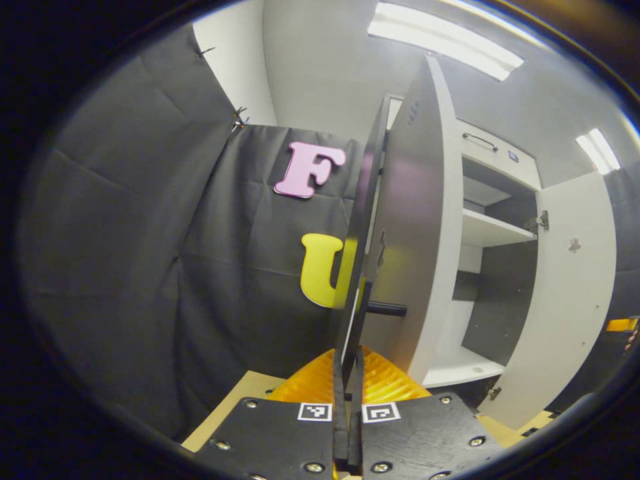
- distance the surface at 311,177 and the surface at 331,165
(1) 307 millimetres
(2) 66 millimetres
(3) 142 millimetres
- 2
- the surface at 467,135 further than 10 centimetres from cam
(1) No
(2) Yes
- 2
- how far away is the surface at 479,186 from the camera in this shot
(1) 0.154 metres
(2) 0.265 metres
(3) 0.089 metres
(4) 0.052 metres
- 2
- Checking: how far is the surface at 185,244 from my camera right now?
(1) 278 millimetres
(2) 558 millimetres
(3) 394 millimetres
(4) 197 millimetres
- 3
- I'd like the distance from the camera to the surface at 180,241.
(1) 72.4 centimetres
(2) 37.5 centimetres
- 2
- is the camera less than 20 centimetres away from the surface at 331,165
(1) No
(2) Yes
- 1
